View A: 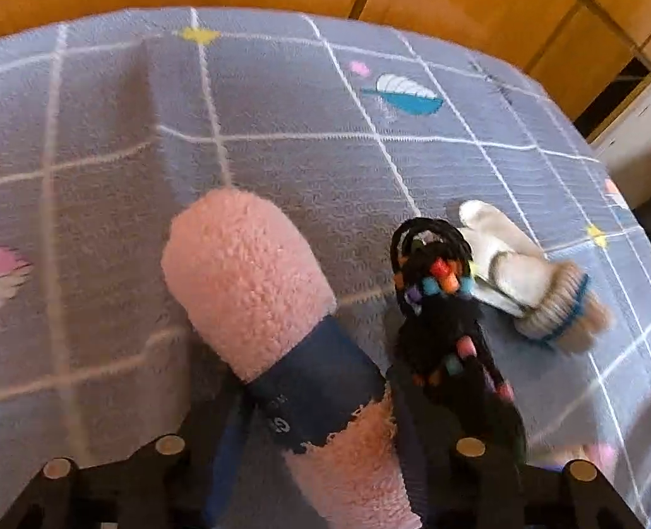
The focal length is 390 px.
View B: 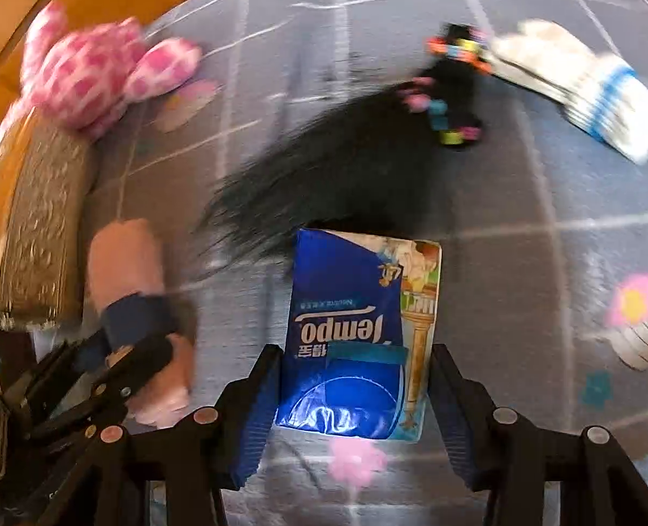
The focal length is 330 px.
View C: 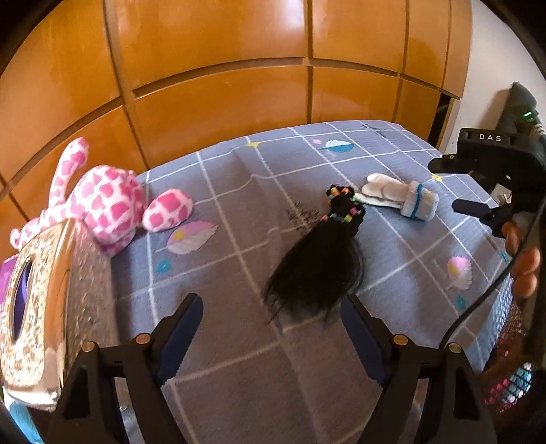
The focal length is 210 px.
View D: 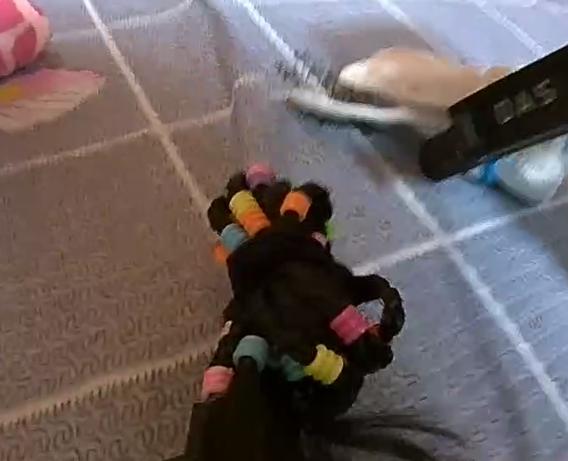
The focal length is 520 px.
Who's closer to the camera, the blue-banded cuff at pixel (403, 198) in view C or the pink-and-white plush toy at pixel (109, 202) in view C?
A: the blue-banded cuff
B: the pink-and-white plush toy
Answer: B: the pink-and-white plush toy
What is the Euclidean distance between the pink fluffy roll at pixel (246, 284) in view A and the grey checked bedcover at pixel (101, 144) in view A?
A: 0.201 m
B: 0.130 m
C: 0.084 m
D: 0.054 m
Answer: B: 0.130 m
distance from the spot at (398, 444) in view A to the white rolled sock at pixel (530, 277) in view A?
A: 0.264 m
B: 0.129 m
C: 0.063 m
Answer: B: 0.129 m
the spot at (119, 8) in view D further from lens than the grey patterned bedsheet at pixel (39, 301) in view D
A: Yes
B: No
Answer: A: Yes
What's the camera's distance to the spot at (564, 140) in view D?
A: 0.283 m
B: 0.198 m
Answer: B: 0.198 m
